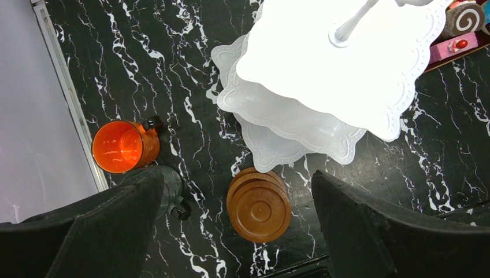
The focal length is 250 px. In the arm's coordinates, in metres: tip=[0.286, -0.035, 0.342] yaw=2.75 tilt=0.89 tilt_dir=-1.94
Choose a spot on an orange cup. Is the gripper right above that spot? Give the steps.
Orange cup: pixel (126, 143)
Spot straight below the gripper: (243, 152)
Error right in the picture ~ -0.224 m
Error up in the picture ~ 0.019 m
Picture right, in the arm's axes = (cos(yaw), sin(yaw)) = (cos(2.75), sin(2.75)) = (-0.924, 0.382)
Picture up, in the arm's axes = (-sin(yaw), cos(yaw)) = (-0.382, -0.924)
Move = error right * picture right + error up * picture up = -0.224 * (-0.924, 0.382) + 0.019 * (-0.382, -0.924) = (0.200, -0.103) m
Target = tip + move = (0.286, -0.035) + (0.200, -0.103) = (0.486, -0.138) m
Length of the move = sqrt(0.200**2 + (-0.103)**2) = 0.225 m
Lined up (within 0.02 m)? 0.225 >= 0.02, so no
